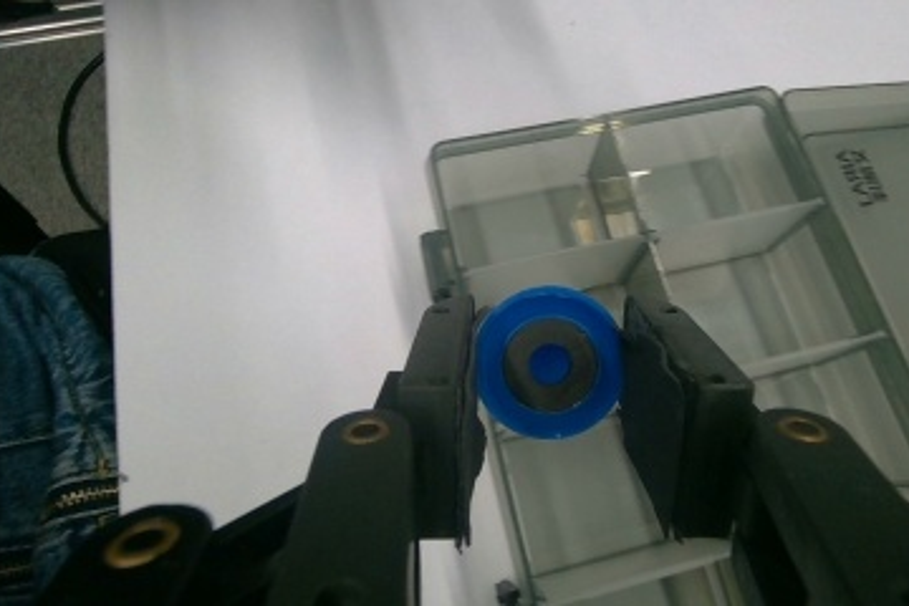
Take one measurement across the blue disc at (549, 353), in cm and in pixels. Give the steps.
Real span ≈ 2.4 cm
Opposite edges: (549, 286), (549, 438)
Span in the image = 438 - 286 = 152 px
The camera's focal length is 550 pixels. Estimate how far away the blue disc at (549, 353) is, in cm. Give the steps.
Distance from the camera = focal length * real span / span in the image = 550 * 2.4 / 152 = 8.7 cm
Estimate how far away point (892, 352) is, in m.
0.17
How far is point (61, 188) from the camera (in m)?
0.96
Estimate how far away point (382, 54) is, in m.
0.25
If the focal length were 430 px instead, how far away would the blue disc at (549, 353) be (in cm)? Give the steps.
Distance from the camera = focal length * real span / span in the image = 430 * 2.4 / 152 = 6.8 cm
